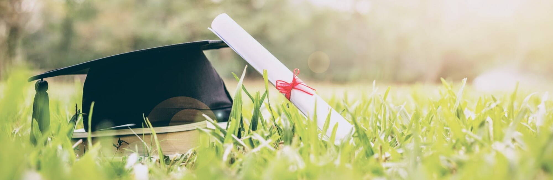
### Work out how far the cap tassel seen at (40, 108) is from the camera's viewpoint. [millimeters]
Estimated at 566mm.

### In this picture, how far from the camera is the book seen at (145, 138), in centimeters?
It's about 60.9cm away.

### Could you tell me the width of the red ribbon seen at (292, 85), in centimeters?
Approximately 4.9cm.

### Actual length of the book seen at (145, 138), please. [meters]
Roughly 0.196m at its longest.

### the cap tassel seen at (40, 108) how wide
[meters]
I'd say 0.021m.

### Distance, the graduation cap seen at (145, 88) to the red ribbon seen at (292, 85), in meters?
That's roughly 0.218m.

